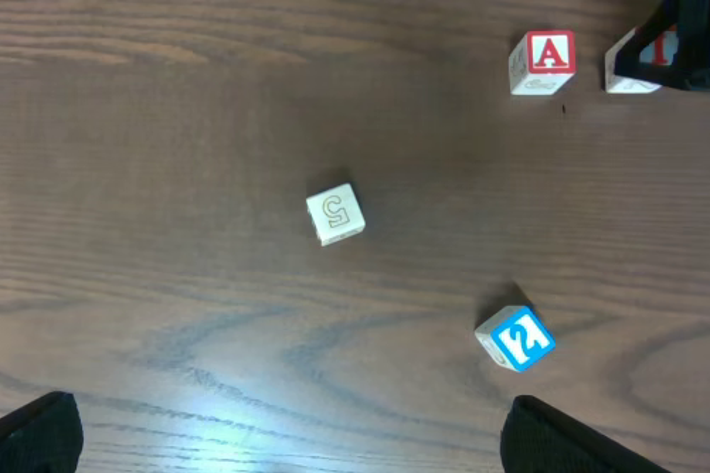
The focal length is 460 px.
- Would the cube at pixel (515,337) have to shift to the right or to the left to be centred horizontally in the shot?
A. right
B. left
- B
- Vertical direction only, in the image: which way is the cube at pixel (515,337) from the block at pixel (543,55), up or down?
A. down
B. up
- A
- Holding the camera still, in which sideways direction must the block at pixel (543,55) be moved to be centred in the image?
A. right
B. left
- B
